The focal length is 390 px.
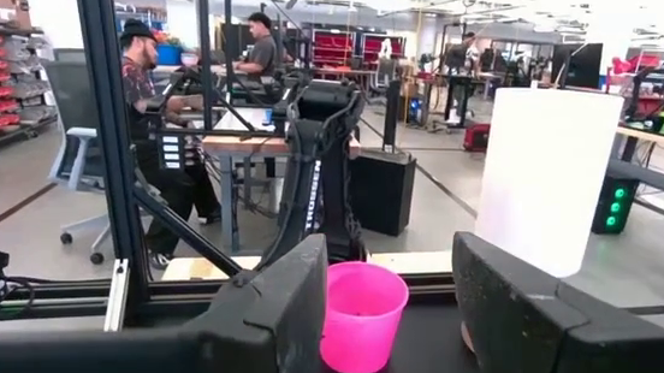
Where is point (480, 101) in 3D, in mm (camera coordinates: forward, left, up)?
(5707, -2211, 1259)

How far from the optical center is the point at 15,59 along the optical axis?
4928 mm

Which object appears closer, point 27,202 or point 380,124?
point 27,202

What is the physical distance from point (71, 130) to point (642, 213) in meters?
4.453

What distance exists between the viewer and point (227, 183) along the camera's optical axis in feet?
6.779

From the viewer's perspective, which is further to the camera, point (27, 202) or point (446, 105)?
point (446, 105)

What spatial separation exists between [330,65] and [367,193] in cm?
283.6

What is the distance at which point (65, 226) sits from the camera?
257.1 cm

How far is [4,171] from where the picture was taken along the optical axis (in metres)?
3.760

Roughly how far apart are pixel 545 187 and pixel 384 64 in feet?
16.454

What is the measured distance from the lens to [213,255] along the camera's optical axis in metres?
0.673

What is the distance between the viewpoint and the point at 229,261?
68.4 centimetres

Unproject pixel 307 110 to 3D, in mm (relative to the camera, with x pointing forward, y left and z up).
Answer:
(556, 34, 108)

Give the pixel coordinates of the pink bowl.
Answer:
[361,312]

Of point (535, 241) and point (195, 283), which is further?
point (195, 283)

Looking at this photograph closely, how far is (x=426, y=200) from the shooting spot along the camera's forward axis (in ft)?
11.698

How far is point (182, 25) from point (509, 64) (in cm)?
420.1

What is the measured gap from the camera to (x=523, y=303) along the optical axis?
6.8 cm
